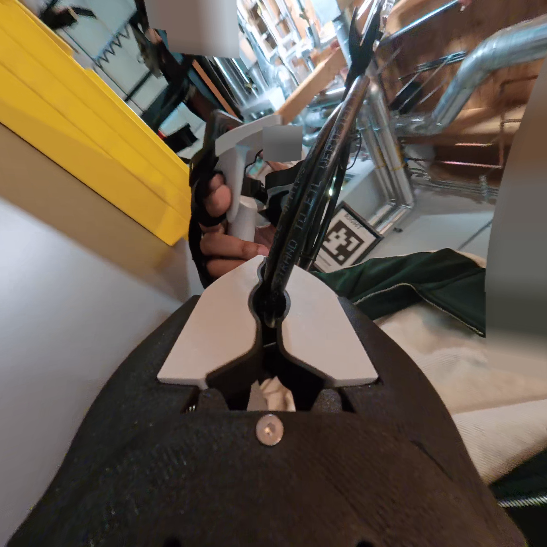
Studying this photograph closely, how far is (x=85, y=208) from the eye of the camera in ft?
0.822

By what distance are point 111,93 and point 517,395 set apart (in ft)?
2.324

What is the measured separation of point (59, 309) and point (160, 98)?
1701mm

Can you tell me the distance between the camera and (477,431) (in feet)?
0.723

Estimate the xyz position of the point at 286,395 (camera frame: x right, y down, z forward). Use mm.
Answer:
(19, 173, 325)

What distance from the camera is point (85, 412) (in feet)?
0.362

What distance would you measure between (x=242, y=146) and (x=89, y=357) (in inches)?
6.15

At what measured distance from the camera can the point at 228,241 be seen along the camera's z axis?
19.8 cm

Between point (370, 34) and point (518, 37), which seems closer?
point (370, 34)

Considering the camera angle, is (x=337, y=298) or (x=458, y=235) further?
(x=458, y=235)

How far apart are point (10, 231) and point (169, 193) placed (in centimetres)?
19.0

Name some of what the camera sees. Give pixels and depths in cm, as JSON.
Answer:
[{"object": "black plug", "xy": [359, 57], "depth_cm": 11.1}, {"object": "black-and-white square marker", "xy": [346, 236], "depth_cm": 103.0}, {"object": "dark green jacket", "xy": [414, 284], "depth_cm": 34.8}]

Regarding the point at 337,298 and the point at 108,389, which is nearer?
the point at 108,389

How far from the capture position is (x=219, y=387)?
0.066m

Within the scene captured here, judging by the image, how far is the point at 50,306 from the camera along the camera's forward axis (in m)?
0.136

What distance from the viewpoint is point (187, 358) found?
6.9 cm

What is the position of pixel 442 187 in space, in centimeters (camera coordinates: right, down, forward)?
(216.9, -110.4, 294.0)

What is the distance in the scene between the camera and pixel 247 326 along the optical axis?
0.080 metres
